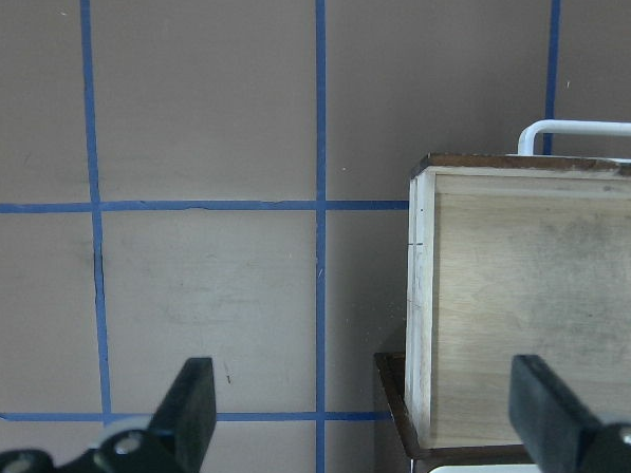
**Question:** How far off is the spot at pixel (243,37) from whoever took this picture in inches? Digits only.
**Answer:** 20.1

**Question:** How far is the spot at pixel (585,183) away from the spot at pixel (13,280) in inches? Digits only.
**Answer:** 22.3

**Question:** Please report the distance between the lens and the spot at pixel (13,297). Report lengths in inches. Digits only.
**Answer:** 21.3

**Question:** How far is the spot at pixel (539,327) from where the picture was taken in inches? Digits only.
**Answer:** 16.4

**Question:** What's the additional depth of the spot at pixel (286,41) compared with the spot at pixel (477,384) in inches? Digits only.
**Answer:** 3.8

